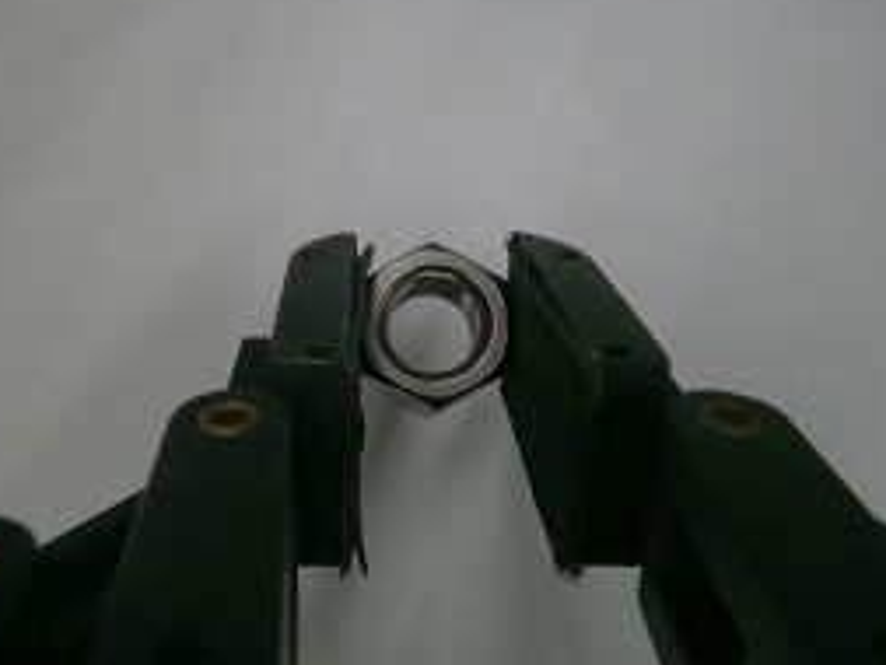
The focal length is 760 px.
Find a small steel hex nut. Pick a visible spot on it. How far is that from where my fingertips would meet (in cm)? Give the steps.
Where the fingertips would meet: at (424, 299), depth ≈ 11.2 cm
Small steel hex nut: at (428, 271), depth ≈ 9.7 cm
Forward = object depth - fingertip depth = 9.7 - 11.2 = -1.5 cm
Right of the fingertips ≈ -0.1 cm
Down from the fingertips ≈ -0.4 cm
Total distance = √(forward² + right² + down²) = √((-1.5)² + (-0.1)² + (-0.4)²) = 1.6 cm
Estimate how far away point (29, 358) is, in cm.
12.6
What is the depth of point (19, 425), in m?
0.122
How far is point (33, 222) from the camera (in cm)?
13.4
